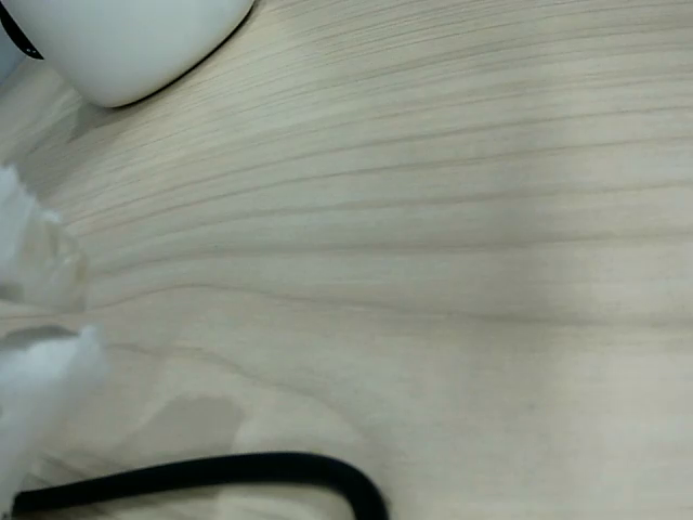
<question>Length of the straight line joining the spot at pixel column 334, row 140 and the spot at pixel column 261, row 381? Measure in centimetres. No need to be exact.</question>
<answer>Between the spot at pixel column 334, row 140 and the spot at pixel column 261, row 381, the distance is 5 centimetres.</answer>
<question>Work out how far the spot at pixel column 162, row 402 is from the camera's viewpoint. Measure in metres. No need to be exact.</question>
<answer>The range from the camera to the spot at pixel column 162, row 402 is 0.10 metres.</answer>
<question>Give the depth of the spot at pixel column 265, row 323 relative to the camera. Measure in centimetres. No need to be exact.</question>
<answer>The spot at pixel column 265, row 323 sits 10 centimetres from the camera.</answer>
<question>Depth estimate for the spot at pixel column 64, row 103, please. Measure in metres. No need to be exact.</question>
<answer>The camera is separated from the spot at pixel column 64, row 103 by 0.24 metres.</answer>
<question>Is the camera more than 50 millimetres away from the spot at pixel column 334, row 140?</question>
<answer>yes</answer>
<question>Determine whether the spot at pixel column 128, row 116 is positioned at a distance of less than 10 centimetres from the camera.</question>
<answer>no</answer>
